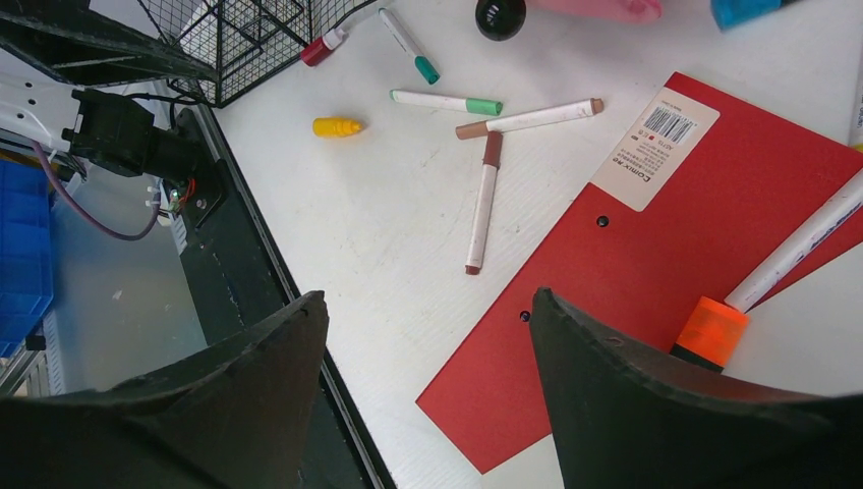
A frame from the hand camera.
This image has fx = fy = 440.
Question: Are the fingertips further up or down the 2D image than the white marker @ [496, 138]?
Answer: Down.

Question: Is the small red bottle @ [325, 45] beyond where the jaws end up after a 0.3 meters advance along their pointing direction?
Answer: Yes.

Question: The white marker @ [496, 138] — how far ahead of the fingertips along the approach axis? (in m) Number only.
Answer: 0.227

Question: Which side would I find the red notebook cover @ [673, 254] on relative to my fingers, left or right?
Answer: right

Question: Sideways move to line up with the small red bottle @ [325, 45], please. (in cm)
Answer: left by 12.1

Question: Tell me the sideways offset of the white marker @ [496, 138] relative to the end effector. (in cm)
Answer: right by 5.5

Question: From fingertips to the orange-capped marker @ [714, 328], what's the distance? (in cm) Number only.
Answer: 19.3

